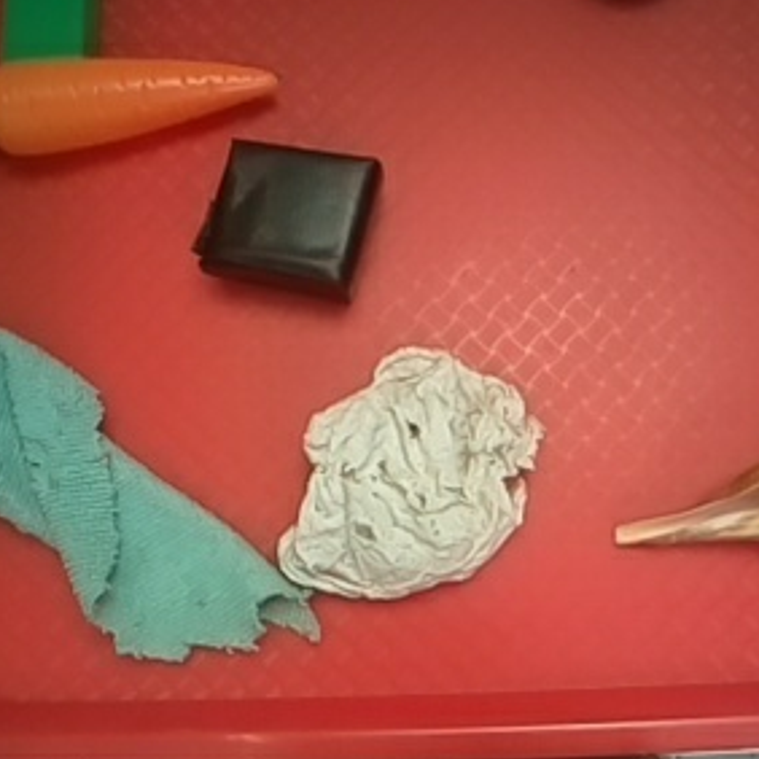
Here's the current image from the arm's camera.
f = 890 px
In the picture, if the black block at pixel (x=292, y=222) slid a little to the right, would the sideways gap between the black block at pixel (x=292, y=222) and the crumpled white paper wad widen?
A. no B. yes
A
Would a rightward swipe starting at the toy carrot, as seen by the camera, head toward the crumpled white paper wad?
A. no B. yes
B
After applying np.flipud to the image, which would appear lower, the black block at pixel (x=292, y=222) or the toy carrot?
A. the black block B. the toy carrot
B
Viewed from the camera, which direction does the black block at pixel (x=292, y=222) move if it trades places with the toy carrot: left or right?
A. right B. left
B
